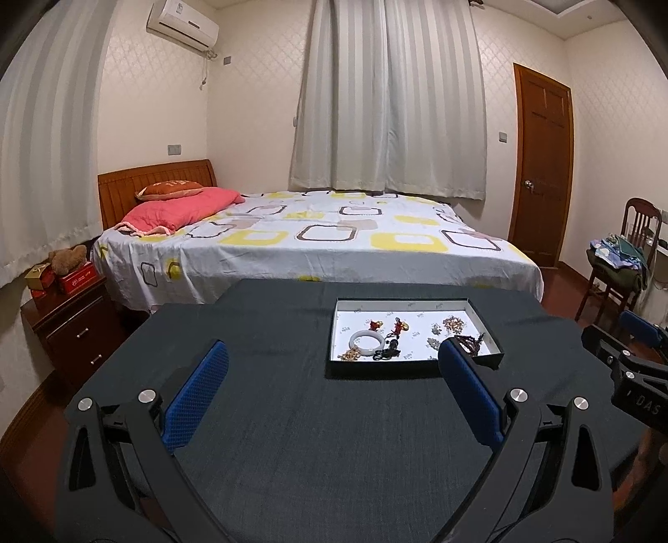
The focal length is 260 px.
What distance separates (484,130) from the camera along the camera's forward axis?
168.3 cm

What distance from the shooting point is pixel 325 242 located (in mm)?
874

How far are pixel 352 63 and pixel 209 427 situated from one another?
92.17 inches

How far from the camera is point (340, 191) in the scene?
2082 mm

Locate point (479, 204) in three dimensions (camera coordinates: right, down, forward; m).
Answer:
(1.308, -0.586, 2.002)

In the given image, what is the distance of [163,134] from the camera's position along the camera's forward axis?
4.811ft

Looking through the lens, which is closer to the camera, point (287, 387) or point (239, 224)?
point (287, 387)

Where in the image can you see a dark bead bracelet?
[469, 343]

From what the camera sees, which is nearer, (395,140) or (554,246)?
(395,140)

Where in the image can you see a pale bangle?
(367, 343)

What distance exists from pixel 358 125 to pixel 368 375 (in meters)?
1.941

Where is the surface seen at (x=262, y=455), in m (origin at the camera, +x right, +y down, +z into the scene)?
(-0.096, 0.248, 0.269)

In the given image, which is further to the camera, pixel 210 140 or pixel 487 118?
pixel 210 140

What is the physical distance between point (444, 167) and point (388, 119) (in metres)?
0.596

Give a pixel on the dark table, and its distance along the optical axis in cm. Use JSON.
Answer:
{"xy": [266, 439], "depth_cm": 29.4}

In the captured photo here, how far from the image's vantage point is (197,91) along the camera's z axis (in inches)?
66.71

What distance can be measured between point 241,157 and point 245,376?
7.201ft

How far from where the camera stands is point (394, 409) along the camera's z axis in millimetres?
346

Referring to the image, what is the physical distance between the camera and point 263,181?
2169 mm

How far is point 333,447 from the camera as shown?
0.946ft

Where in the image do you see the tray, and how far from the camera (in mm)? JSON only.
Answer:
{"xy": [417, 369], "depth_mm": 402}
